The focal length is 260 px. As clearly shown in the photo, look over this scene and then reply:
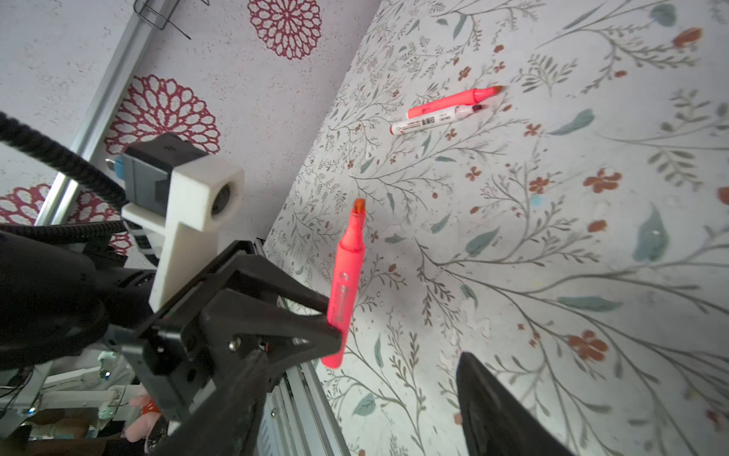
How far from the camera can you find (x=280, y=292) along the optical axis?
0.171 m

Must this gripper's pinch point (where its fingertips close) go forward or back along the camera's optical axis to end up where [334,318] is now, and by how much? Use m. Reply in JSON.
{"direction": "forward", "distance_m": 0.059}

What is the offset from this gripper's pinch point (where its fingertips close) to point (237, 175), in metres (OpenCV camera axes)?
(-0.068, -0.074, 0.046)

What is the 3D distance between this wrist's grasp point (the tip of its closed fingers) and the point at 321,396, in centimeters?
24.1

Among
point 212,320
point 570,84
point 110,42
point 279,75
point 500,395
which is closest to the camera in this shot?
point 500,395

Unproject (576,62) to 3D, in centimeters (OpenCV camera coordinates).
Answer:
(17.1, -11.9, 20.3)

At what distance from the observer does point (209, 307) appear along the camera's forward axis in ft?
0.470

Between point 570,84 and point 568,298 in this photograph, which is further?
point 570,84

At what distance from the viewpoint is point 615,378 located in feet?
0.427

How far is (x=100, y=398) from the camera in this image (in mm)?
901

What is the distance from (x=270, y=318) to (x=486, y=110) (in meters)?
0.262

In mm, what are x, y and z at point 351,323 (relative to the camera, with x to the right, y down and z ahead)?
(-12, 110, 293)

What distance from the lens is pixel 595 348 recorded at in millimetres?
139

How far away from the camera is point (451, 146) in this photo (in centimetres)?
27.4

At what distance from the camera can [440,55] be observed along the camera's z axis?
349 mm

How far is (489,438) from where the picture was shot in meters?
0.074

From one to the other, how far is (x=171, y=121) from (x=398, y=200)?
21.27 inches

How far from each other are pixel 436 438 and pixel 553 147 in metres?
0.220

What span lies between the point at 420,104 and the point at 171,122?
1.741 ft

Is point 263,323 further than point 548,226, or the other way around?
point 548,226

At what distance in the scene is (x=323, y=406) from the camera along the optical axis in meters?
0.279

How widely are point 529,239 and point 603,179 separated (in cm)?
5.5

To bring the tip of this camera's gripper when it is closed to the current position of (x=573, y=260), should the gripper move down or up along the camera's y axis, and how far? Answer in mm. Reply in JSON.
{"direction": "up", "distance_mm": 28}

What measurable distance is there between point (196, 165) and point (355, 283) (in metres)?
0.100

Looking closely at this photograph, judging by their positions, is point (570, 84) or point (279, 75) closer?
point (570, 84)

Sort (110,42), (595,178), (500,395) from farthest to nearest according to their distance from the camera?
(110,42)
(595,178)
(500,395)

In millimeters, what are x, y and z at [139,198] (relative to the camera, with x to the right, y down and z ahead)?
(-112, -11, 127)
